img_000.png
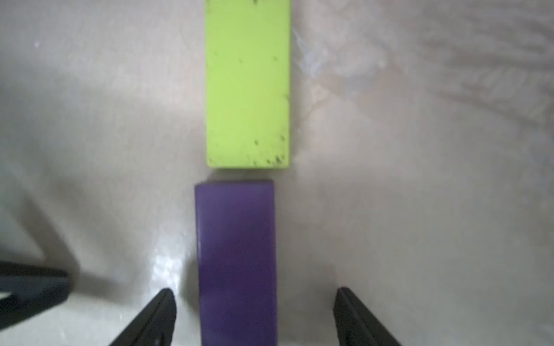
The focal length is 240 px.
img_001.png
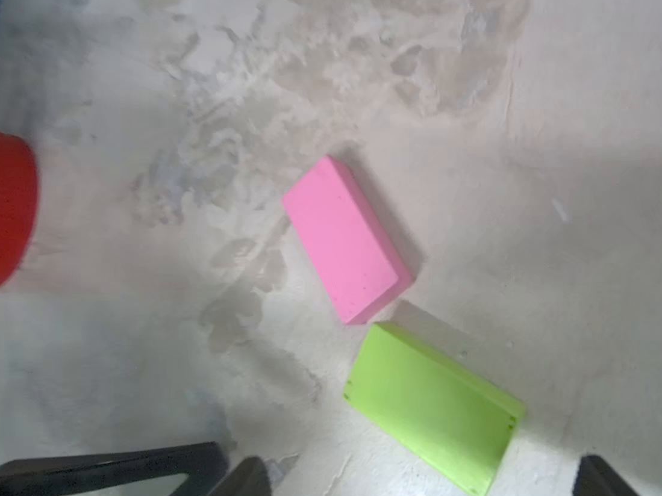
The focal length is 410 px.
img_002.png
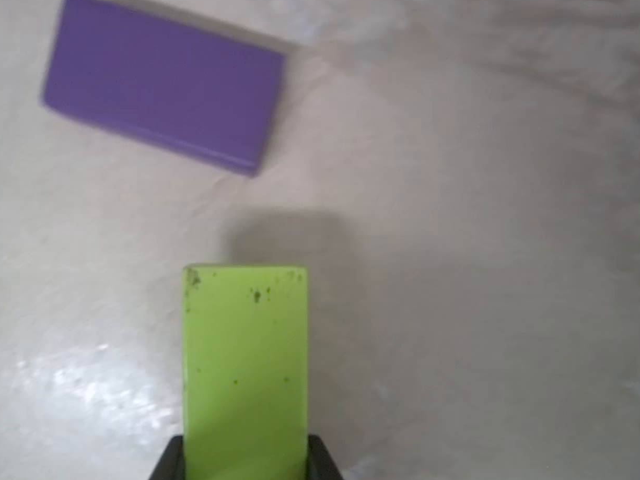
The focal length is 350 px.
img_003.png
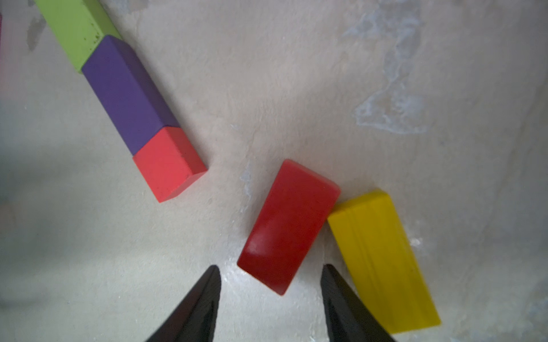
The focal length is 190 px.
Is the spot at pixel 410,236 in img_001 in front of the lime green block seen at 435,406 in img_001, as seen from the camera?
nope
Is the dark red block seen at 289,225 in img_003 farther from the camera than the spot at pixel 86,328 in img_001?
nope
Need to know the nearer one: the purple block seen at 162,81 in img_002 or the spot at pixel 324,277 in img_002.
the purple block seen at 162,81 in img_002
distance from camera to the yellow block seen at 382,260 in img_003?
8.9 cm
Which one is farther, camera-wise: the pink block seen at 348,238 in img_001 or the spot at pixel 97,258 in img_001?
the spot at pixel 97,258 in img_001
